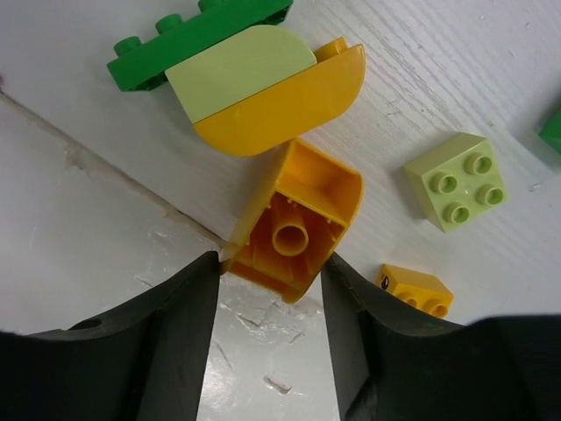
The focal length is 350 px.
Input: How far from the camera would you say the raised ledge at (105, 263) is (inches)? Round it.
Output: The depth is 6 inches.
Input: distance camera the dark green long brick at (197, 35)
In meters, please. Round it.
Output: It's about 0.11 meters away.
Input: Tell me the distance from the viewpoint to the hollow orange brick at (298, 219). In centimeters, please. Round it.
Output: That's 12 centimeters.
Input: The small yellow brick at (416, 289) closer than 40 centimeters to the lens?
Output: yes
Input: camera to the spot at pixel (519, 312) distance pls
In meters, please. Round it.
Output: Approximately 0.20 meters.
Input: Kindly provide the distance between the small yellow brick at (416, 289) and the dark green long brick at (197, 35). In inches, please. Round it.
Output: Approximately 6 inches.
